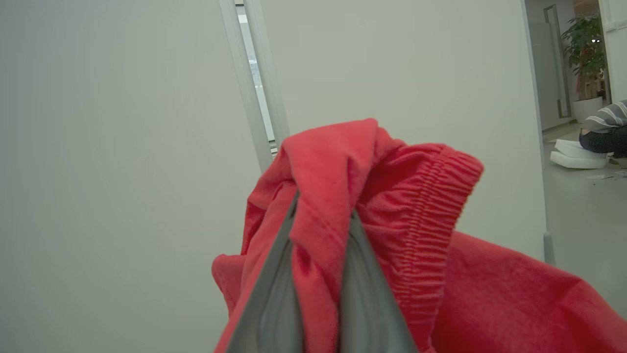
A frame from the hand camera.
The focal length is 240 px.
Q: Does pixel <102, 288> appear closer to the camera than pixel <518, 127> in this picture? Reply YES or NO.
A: YES
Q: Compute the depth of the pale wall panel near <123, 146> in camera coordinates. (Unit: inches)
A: The distance from the camera to the pale wall panel near <123, 146> is 17.7 inches.
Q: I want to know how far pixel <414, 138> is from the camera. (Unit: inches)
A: From where the picture was taken, pixel <414, 138> is about 25.9 inches away.
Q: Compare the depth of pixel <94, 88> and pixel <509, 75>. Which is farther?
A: As for pixel <94, 88> and pixel <509, 75>, the farther away is pixel <509, 75>.
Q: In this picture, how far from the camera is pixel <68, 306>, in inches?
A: From the viewpoint of this photo, pixel <68, 306> is 16.8 inches away.
